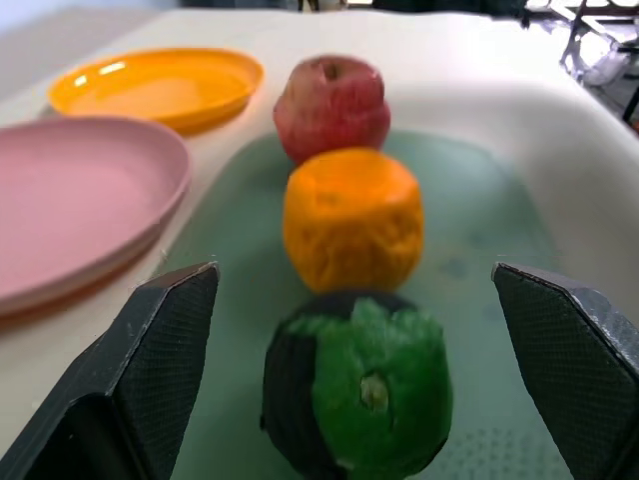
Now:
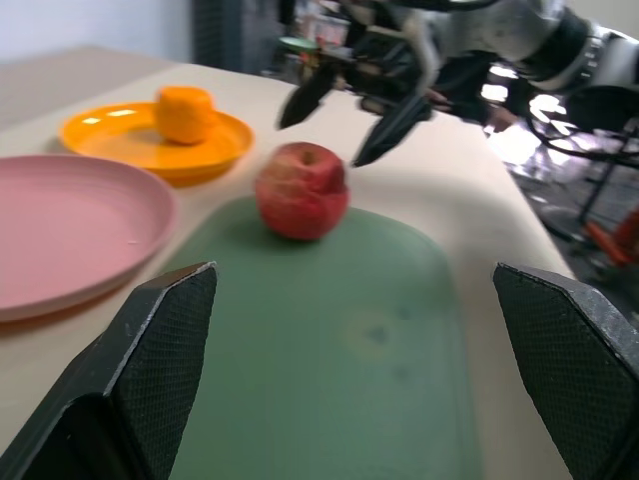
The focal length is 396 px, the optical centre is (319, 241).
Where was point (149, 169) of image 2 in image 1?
[154, 119]
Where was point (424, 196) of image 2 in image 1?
[470, 107]
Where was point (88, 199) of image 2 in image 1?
[90, 164]
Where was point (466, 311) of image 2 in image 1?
[552, 228]
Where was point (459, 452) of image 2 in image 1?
hidden
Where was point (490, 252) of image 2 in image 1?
[563, 158]
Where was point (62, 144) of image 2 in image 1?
[54, 110]
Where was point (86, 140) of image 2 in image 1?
[78, 101]
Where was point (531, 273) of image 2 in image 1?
on the gripper
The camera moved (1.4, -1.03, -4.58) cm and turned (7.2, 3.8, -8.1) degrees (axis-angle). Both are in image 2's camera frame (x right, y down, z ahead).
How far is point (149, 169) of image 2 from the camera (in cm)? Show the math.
In image 1: (154, 119)
Lens distortion: small
Corrected for the turn = (154, 119) rotated by (-7.2, -3.8, 8.1) degrees = (144, 145)
Disparity in y = 145 - 169 = -24 px
Pixels from centre = 145 - 241 = -96 px
Depth = (focal length · move down - pixels from centre · move ahead) / disparity = (396 · (-1.03) - (-96) · (-4.58)) / (-24) = (-407.88 - 439.68) / (-24) = -847.56 / (-24) = 35.3 cm
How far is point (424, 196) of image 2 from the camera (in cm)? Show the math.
In image 1: (470, 107)
Lens distortion: small
Corrected for the turn = (470, 107) rotated by (-7.2, -3.8, 8.1) degrees = (450, 182)
Disparity in x = 450 - 424 = 26 px
Pixels from centre = 450 - 319 = 131 px
Depth = (focal length · move right - pixels from centre · move ahead) / disparity = (396 · 1.4 - 131 · (-4.58)) / 26 = (554.4 - (-599.98)) / 26 = 1154.38 / 26 = 44.4 cm
